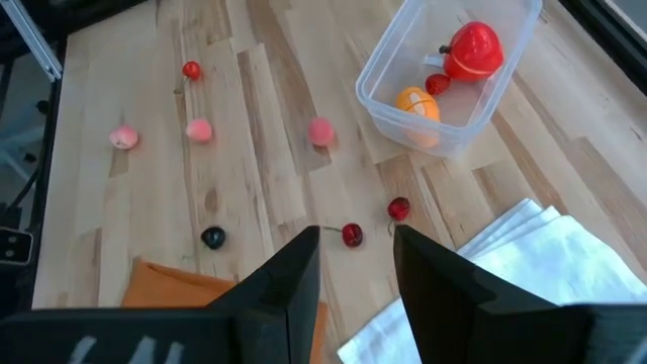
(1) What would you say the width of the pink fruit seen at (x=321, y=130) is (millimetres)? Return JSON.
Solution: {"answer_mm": 29}
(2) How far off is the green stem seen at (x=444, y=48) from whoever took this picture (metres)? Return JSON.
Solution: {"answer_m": 0.347}
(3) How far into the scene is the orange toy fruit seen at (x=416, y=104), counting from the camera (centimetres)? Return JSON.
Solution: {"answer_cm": 33.8}
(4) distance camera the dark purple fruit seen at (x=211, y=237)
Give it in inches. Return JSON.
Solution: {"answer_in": 14.0}
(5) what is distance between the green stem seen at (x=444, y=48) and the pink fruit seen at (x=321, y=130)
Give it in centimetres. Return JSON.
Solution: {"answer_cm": 15.8}
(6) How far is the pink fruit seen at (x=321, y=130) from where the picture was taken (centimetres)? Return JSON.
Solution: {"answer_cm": 37.3}
